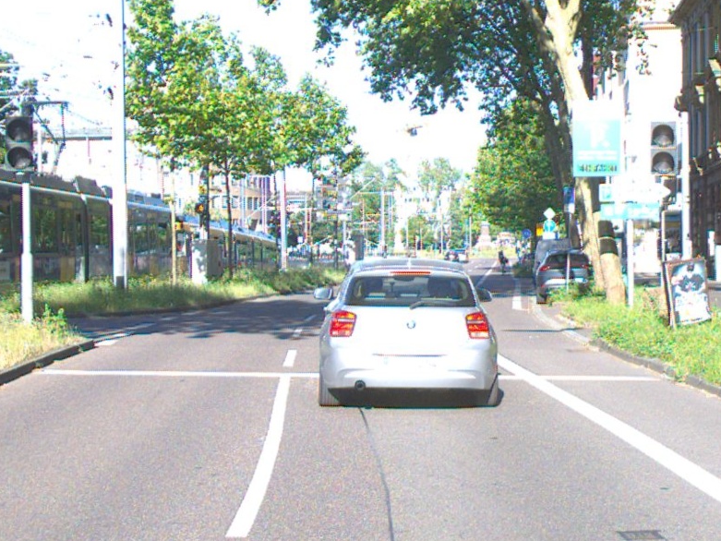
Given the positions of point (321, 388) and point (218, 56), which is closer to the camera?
point (321, 388)

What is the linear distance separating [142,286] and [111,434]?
2734cm

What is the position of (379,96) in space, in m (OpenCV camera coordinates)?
(0.75, -6.42, 57.58)

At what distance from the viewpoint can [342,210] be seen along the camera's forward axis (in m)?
76.2

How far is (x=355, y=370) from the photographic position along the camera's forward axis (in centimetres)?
1363

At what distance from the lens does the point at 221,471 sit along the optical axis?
10.5 meters

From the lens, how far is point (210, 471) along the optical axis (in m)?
10.5

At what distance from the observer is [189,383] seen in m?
17.2

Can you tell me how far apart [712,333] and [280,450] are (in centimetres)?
939

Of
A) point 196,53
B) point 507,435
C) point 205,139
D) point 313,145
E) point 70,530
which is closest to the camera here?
point 70,530

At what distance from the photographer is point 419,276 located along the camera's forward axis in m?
13.9

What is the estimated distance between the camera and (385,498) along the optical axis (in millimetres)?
9406

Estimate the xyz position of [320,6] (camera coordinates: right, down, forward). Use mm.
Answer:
(-1098, -6974, 41503)

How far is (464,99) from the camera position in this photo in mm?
68726

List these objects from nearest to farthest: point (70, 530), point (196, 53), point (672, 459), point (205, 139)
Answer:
point (70, 530) < point (672, 459) < point (196, 53) < point (205, 139)

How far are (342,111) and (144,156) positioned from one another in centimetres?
2701

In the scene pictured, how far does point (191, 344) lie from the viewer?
79.7ft

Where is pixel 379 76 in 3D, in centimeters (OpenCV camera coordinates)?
(75, -704, 5677)

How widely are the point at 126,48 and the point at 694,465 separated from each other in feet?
98.9

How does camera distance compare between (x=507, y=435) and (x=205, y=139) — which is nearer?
(x=507, y=435)

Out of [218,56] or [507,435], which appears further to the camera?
[218,56]

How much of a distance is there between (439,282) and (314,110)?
54.1 m

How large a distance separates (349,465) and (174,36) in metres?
32.1
